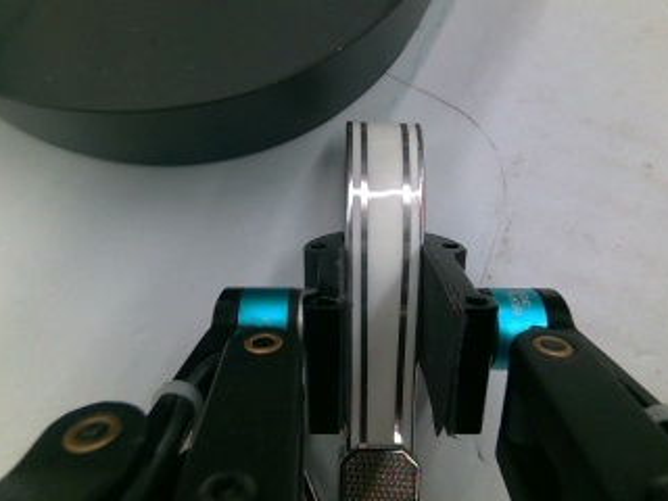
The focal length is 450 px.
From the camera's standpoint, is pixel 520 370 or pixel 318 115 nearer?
pixel 520 370

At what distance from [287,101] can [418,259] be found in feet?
0.153

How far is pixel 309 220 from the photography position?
11.6 cm

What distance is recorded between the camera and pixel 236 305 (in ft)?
0.260

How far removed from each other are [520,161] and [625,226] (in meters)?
0.032

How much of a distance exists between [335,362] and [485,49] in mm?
101

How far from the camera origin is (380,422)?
0.083 metres

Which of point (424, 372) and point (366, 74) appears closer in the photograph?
point (424, 372)

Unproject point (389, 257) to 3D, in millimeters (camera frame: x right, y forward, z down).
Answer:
(10, 82, 1)

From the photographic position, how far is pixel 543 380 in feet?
0.199

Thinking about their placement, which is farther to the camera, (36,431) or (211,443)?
(36,431)

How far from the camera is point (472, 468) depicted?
104mm

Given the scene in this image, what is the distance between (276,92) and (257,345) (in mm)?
55

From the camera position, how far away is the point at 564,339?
7.0cm

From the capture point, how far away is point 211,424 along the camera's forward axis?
0.054 metres

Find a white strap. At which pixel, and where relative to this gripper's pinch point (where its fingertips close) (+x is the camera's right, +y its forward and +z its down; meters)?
(385,282), offset (-0.001, -0.031, -0.002)

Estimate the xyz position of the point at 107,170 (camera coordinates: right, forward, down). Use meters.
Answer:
(-0.058, 0.116, -0.021)

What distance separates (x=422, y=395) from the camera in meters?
0.093
